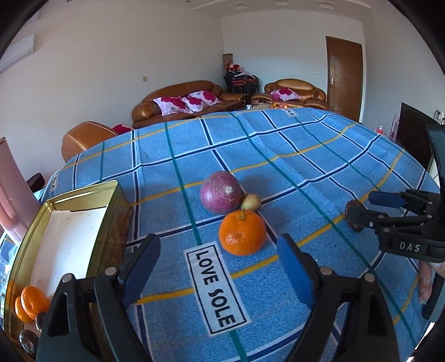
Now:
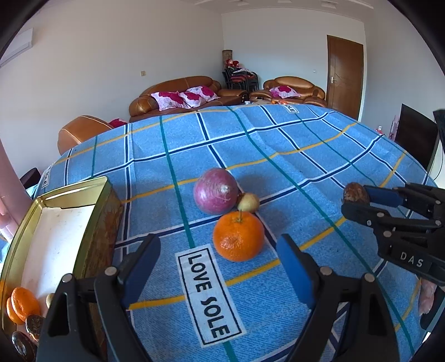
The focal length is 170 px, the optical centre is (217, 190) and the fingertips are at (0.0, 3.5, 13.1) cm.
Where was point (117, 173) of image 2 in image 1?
[126, 177]
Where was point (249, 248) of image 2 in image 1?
[252, 243]
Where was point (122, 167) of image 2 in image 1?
[130, 171]
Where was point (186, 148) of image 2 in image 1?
[191, 153]
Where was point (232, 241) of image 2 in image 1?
[236, 236]
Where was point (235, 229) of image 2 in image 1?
[239, 226]
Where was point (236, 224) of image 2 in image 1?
[239, 221]
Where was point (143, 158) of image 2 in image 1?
[150, 163]
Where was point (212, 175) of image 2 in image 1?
[217, 178]
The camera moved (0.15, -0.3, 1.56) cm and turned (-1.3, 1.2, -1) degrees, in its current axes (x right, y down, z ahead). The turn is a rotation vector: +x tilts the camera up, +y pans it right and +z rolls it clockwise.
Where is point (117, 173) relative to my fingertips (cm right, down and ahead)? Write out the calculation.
Match in image 1: (126, 177)
Lens distortion: too large to triangulate
Estimated depth ≈ 25.9 cm
Right of the camera ≈ -17.4 cm
Down from the camera ≈ -2.9 cm
Offset = (right, down, depth) - fingertips = (-17.4, -2.9, 25.9) - (0.0, 3.5, 13.1) = (-17.4, -6.4, 12.8) cm
Between the fingers? no
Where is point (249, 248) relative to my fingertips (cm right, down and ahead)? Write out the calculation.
Match in image 1: (252, 243)
Lens distortion: small
With the camera's turn undone = (252, 243) rotated by (1.3, -1.2, 1) degrees = (247, 239)
Parallax in y = 239 - 248 = -9 px, too small to triangulate
Estimated depth ≈ 13.2 cm
Right of the camera ≈ 2.6 cm
Down from the camera ≈ 4.8 cm
Offset = (right, down, depth) - fingertips = (2.6, 4.8, 13.2) - (0.0, 3.5, 13.1) = (2.6, 1.3, 0.1) cm
Between the fingers? maybe
